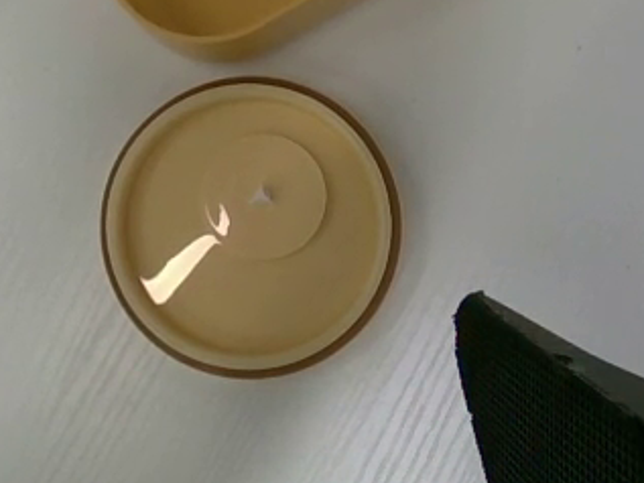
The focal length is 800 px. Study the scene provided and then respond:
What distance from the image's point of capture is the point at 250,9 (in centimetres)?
30.3

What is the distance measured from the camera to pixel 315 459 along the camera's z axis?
302 mm

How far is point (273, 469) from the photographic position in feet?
0.991

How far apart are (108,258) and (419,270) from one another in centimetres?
11.6

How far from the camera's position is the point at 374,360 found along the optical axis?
0.994 ft

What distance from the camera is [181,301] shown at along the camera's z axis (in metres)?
0.294

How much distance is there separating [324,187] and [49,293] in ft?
0.375

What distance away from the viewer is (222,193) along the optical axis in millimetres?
293

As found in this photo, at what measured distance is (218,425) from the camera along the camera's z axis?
11.90 inches

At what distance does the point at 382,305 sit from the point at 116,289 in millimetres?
99

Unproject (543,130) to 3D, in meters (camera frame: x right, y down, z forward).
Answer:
(0.081, -0.041, 0.304)

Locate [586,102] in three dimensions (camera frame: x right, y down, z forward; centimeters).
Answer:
(9.7, -5.2, 30.5)

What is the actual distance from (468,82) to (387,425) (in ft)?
0.432

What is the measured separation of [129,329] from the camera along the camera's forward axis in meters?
0.303

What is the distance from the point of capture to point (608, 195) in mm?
304

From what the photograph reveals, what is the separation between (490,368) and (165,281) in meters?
0.180

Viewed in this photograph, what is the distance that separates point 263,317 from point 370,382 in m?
0.047

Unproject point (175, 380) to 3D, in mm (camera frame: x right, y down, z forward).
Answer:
(-56, 53, 302)
